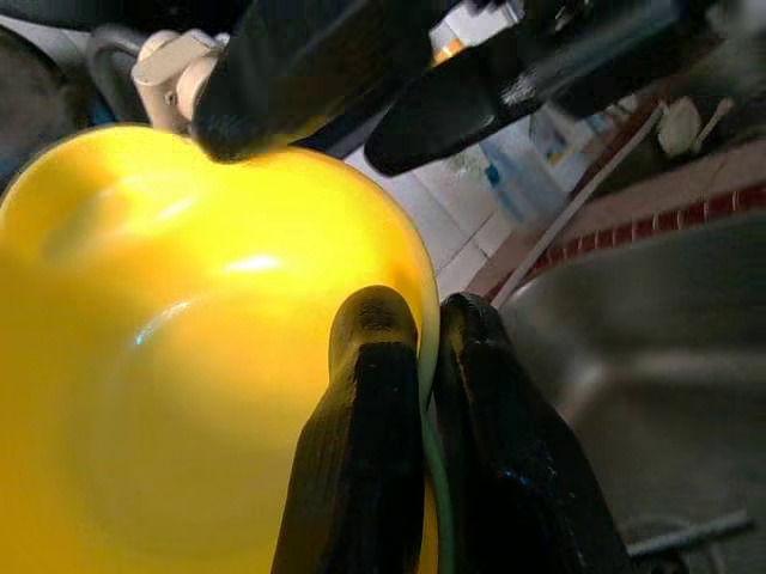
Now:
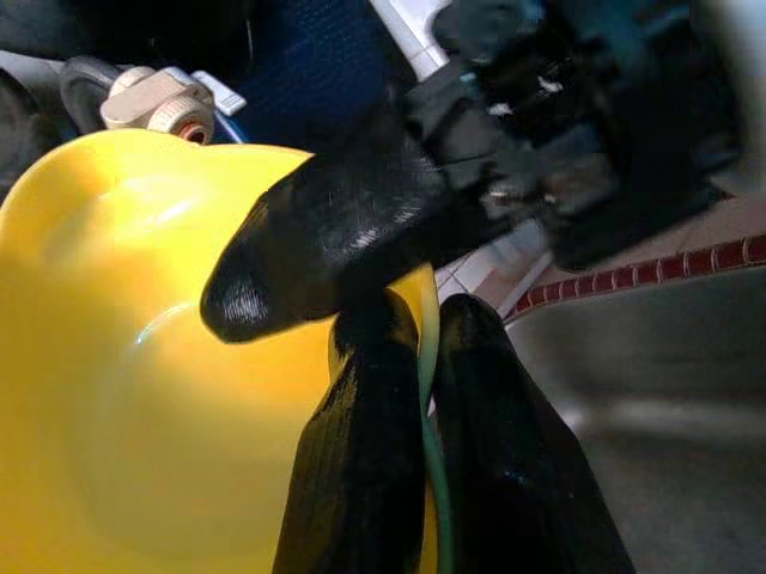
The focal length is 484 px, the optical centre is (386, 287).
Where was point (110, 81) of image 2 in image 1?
[137, 48]
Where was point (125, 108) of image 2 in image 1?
[155, 70]
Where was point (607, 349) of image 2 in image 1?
[628, 302]
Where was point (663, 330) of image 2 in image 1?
[684, 278]
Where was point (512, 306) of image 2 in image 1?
[531, 265]
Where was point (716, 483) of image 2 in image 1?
[738, 426]
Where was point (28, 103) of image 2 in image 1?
[57, 76]
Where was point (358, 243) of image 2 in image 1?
moved
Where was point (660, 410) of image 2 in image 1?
[681, 360]
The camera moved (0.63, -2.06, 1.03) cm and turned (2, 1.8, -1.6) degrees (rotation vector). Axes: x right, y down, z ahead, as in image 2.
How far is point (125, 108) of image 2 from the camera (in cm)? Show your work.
In image 1: (155, 70)
Lens distortion: small
Corrected for the turn = (155, 70) rotated by (-2, -1.8, 1.6) degrees = (146, 80)
Parallax in y = 80 - 108 = -28 px
Pixels from centre = 80 - 287 = -207 px
Depth = (focal length * move down - pixels from centre * move ahead) / parallax = (484 * (-2.06) - (-207) * 1.03) / (-28) = (-997.04 - (-213.21)) / (-28) = -783.83 / (-28) = 28.0 cm
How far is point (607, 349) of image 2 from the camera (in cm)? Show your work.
In image 1: (628, 302)
Lens distortion: small
Corrected for the turn = (628, 302) rotated by (-2, -1.8, 1.6) degrees = (609, 325)
Parallax in y = 325 - 349 = -24 px
Pixels from centre = 325 - 287 = 38 px
Depth = (focal length * move down - pixels from centre * move ahead) / parallax = (484 * (-2.06) - 38 * 1.03) / (-24) = (-997.04 - 39.14) / (-24) = -1036.18 / (-24) = 43.2 cm
